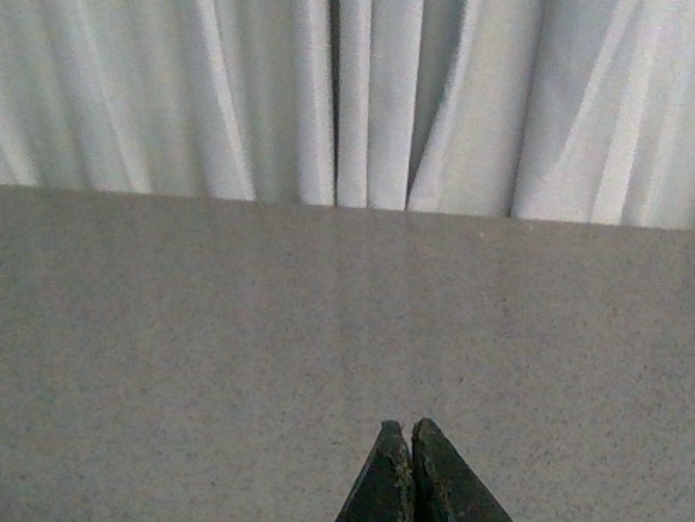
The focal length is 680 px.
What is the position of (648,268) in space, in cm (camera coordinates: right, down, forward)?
(25.8, 0.7, 57.7)

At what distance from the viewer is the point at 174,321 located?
537 mm

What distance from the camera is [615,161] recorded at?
0.606m

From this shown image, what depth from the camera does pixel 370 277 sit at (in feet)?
1.923

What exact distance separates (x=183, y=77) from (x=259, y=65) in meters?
0.081

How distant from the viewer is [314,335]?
517 millimetres

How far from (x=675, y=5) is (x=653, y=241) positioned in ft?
0.663

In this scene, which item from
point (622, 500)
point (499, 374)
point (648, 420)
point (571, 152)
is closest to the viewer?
point (622, 500)

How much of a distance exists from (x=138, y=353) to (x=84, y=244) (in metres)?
0.198

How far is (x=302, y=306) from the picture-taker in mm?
550

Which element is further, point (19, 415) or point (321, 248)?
point (321, 248)

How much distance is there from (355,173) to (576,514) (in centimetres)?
40.7

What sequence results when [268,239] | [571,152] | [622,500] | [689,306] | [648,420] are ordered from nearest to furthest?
[622,500] < [648,420] < [689,306] < [571,152] < [268,239]

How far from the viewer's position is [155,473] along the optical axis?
15.76 inches

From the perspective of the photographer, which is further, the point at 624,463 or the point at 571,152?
the point at 571,152

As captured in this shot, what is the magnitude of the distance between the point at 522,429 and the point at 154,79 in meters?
0.506

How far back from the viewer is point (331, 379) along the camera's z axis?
47.0cm

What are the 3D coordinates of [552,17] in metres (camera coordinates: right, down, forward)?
(0.167, -0.198, 0.557)

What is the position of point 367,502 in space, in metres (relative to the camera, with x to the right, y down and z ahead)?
(0.002, 0.028, 0.078)

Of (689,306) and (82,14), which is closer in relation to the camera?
(689,306)

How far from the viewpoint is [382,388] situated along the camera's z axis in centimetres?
46.1

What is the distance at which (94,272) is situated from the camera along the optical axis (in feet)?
2.001

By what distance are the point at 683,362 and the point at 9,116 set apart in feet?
2.302
